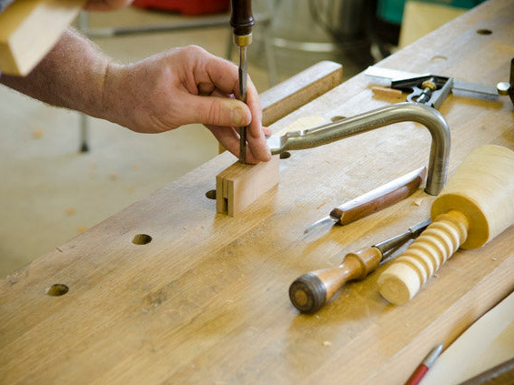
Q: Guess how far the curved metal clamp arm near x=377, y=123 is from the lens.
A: 38 inches.
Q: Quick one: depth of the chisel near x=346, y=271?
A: 35 inches.
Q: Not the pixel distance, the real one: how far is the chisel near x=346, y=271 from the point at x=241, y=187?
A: 6 inches.
